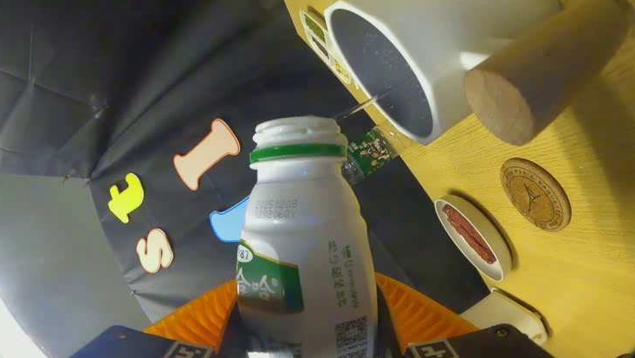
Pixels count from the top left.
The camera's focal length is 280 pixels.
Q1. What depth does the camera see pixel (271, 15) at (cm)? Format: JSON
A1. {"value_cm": 83.9}

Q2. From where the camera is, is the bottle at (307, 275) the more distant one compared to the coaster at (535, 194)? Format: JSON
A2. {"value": false}

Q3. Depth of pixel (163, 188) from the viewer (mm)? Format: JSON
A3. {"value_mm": 1024}

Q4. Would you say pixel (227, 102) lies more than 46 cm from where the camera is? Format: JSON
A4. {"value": true}

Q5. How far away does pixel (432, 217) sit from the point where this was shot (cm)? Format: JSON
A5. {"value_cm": 75.1}

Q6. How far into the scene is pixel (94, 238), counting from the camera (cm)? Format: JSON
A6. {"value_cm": 116.7}

